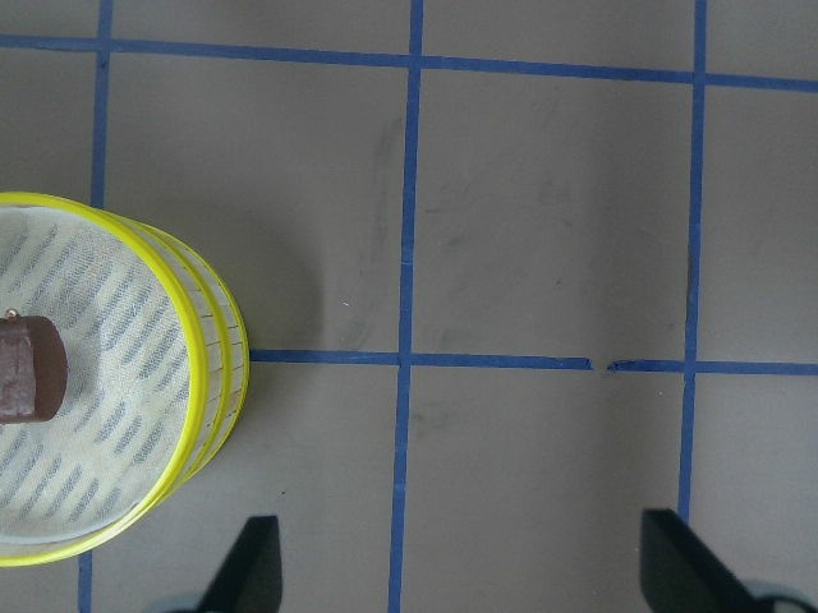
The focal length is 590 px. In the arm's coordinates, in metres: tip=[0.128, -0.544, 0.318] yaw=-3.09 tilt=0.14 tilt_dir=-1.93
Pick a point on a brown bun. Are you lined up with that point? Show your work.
Brown bun: pixel (26, 370)
Spot straight below the gripper: (406, 395)
Offset right in the picture ≈ -0.221 m
Offset up in the picture ≈ 0.032 m
Picture right, in the arm's axes = (cos(yaw), sin(yaw)) = (cos(-3.09), sin(-3.09)) = (-0.999, -0.052)
Picture up, in the arm's axes = (-sin(yaw), cos(yaw)) = (0.052, -0.999)
Move = offset right × picture right + offset up × picture up = -0.221 × (-0.999, -0.052) + 0.032 × (0.052, -0.999) = (0.222, -0.020) m
Goal = tip + move = (0.128, -0.544) + (0.222, -0.020) = (0.350, -0.564) m
Length of the move = √(0.222² + (-0.020)²) = 0.223 m
Lined up (within 0.02 m)? 0.223 ≥ 0.02, so no
